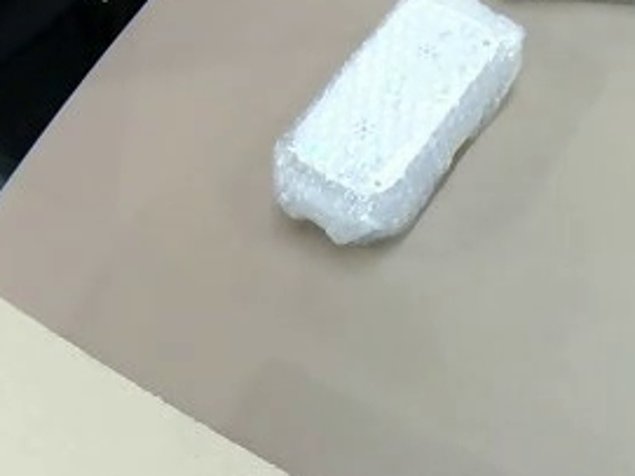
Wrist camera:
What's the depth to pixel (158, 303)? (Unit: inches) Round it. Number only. 20
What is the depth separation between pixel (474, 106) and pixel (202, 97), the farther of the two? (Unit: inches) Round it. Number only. 3
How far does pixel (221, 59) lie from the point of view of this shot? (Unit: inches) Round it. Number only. 23
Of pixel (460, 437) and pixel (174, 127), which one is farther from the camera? pixel (174, 127)
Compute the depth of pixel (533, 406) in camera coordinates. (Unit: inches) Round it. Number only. 18
